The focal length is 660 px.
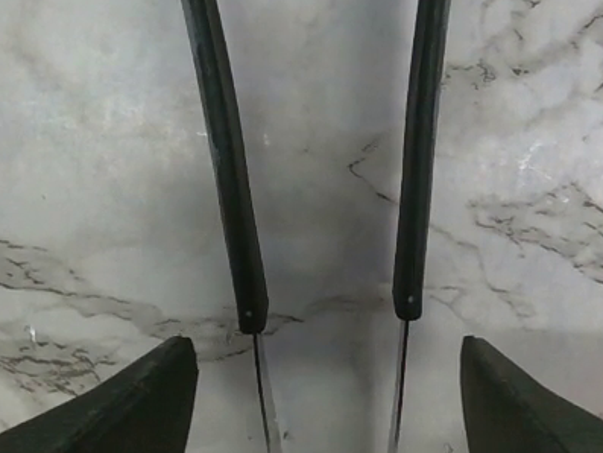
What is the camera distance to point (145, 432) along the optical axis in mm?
111

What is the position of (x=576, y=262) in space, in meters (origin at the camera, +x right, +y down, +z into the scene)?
(0.071, 0.009, 0.164)

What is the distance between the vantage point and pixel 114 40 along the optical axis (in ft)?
0.511

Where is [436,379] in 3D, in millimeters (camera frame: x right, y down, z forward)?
(36, 40, 169)

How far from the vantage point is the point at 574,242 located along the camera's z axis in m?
0.163

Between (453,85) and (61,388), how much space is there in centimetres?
12.3

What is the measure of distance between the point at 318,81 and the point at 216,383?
0.080 metres

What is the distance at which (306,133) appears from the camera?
15.9 cm

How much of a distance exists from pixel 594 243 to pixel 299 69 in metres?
0.086

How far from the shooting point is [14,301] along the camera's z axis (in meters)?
0.167

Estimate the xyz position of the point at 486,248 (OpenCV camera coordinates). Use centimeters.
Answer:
(4.7, 0.6, 16.3)

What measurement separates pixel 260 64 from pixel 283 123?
0.014 meters

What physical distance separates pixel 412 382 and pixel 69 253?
3.62 inches

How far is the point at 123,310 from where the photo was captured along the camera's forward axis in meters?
0.167

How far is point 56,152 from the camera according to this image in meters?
0.160

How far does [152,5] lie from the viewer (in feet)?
0.507

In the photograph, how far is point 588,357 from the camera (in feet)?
0.553

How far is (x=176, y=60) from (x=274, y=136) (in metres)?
0.028
